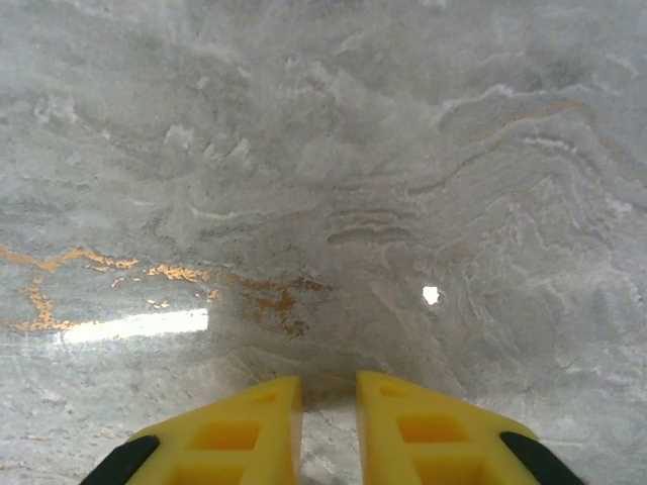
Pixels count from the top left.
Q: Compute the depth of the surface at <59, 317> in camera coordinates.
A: Roughly 8 cm.
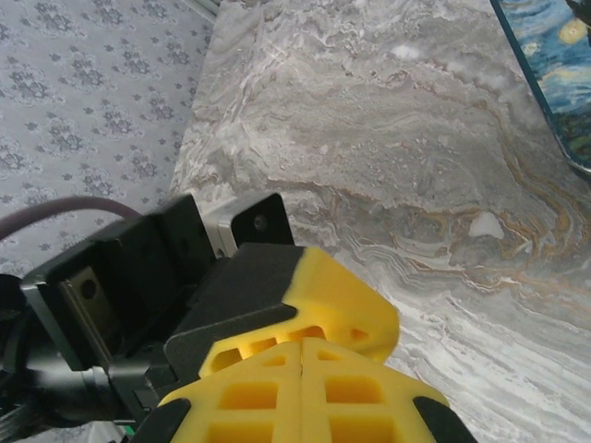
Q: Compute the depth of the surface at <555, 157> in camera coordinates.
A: Roughly 22 cm.
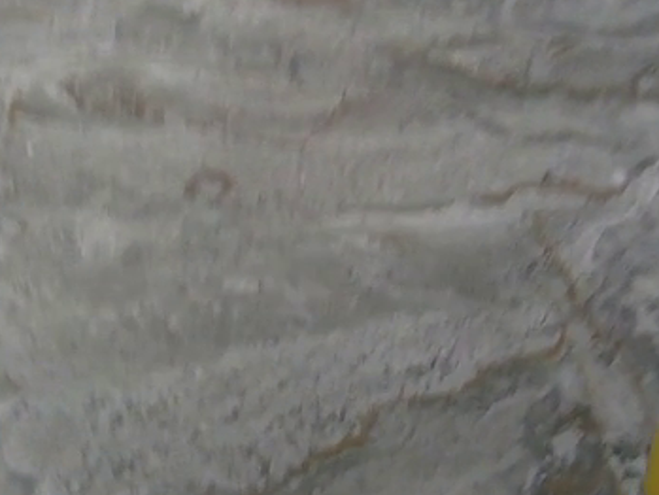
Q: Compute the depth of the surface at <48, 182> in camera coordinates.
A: Roughly 22 cm.
